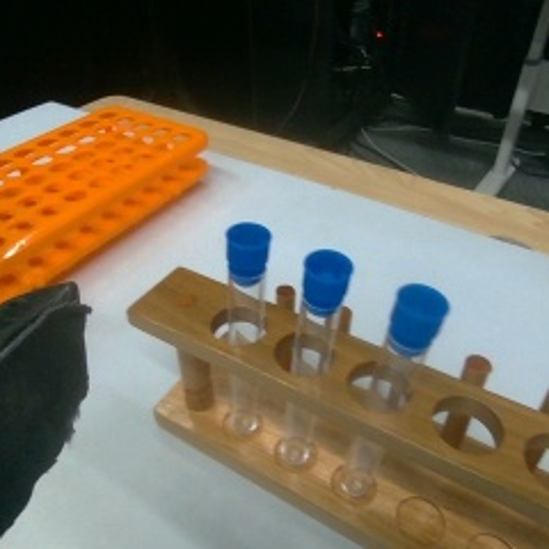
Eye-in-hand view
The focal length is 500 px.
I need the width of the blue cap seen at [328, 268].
The real width of the blue cap seen at [328, 268] is roughly 1.3 cm.
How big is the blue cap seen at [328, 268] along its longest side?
The true length of the blue cap seen at [328, 268], not its pixel size, is 2.2 cm.
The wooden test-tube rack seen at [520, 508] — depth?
The camera is separated from the wooden test-tube rack seen at [520, 508] by 14.8 cm.
